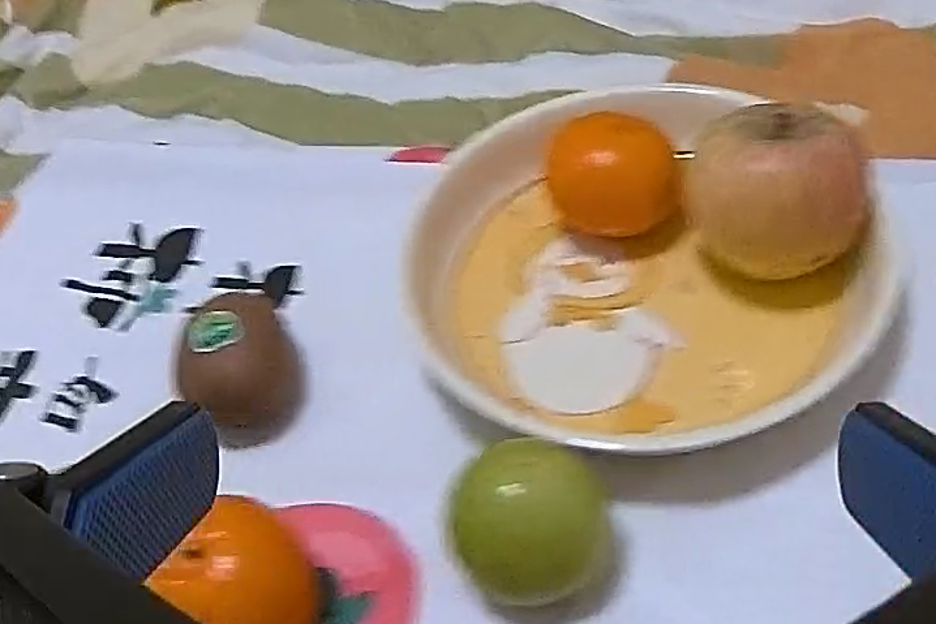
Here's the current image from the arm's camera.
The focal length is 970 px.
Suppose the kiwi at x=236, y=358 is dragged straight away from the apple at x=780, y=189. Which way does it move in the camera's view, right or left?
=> Left
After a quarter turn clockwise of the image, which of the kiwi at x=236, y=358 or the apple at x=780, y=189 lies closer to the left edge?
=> The kiwi
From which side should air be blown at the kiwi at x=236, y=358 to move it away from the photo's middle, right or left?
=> Right
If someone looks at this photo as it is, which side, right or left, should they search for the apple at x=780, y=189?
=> Right
